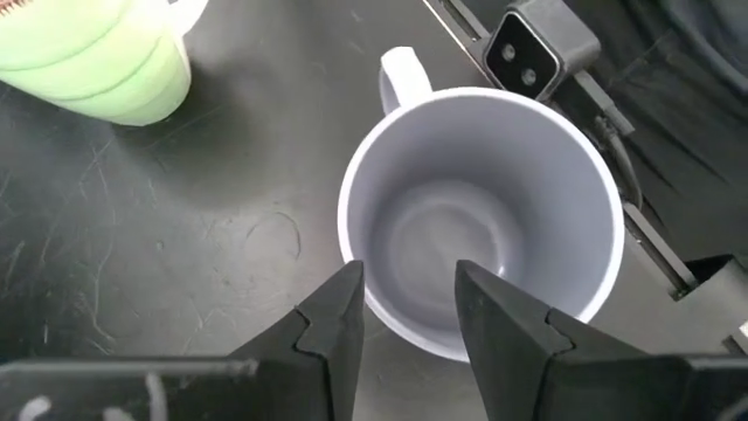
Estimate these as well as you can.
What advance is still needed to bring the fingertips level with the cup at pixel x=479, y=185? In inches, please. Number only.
3.3
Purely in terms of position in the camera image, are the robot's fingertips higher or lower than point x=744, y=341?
higher
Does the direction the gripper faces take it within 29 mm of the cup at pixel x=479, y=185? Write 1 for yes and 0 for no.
0
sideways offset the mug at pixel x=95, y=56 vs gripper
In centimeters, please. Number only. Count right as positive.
-12.8
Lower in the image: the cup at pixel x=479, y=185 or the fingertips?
the fingertips
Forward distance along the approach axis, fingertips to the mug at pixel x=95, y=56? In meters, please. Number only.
0.073
